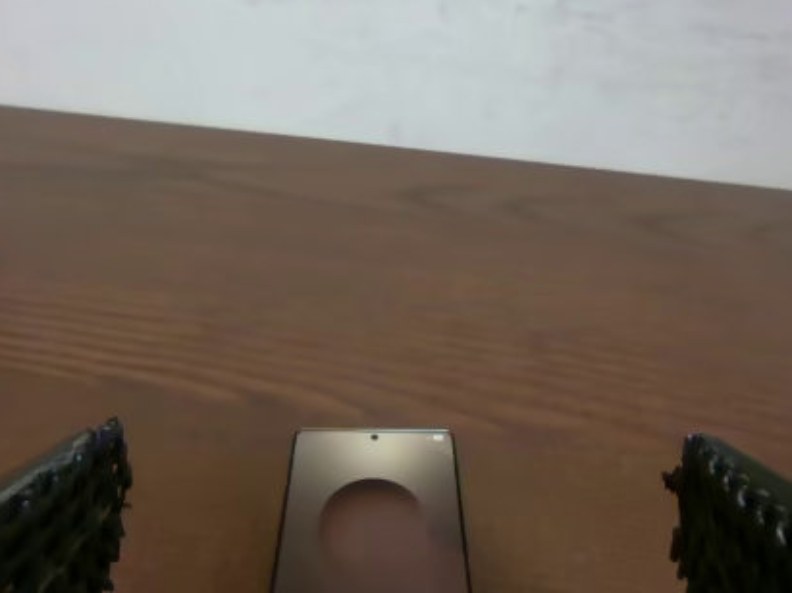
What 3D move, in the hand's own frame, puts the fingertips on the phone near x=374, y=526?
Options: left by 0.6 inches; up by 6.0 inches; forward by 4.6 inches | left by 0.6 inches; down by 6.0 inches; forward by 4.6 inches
left by 0.6 inches; down by 6.0 inches; forward by 4.6 inches
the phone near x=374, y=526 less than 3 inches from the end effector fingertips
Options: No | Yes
No
